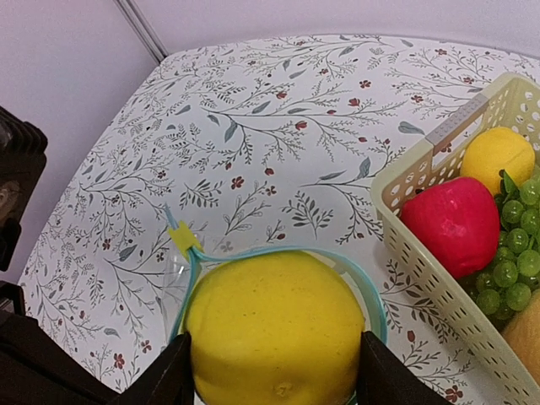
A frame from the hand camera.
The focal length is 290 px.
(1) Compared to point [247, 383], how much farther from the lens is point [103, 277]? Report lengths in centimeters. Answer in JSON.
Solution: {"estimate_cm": 25.2}
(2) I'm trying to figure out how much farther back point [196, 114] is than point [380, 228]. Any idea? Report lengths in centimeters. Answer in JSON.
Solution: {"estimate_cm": 18.6}
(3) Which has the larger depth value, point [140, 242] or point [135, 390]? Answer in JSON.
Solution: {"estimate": "point [140, 242]"}
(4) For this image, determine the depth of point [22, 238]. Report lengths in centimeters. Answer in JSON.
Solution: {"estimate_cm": 42.7}
